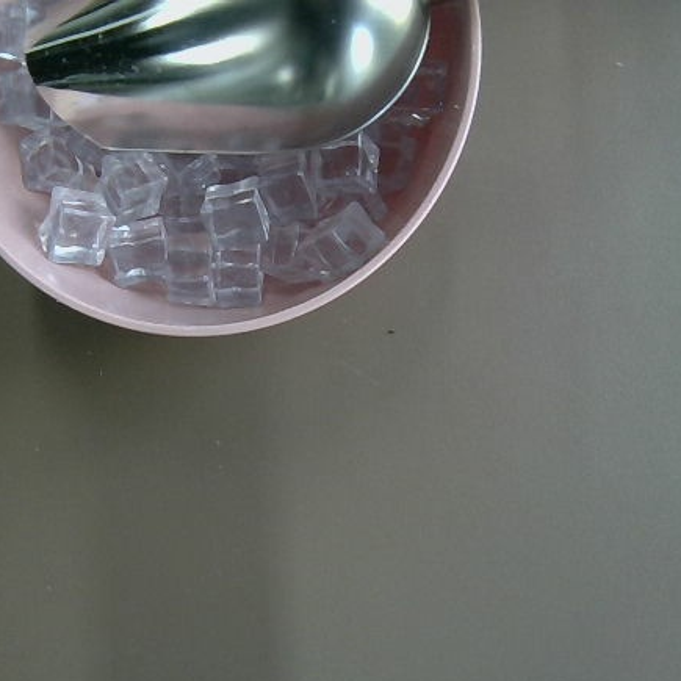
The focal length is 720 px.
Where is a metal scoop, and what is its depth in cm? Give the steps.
Location: (240, 77)
Opposite edges: (32, 76), (412, 76)
Apparent span = 412 - 32 = 380 px
Actual span ≈ 14.5 cm
Depth = focal length · actual span / apparent span = 720 · 14.5 / 380 = 27.5 cm
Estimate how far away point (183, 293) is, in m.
0.309
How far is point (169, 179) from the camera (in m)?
0.296
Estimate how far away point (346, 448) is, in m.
0.351
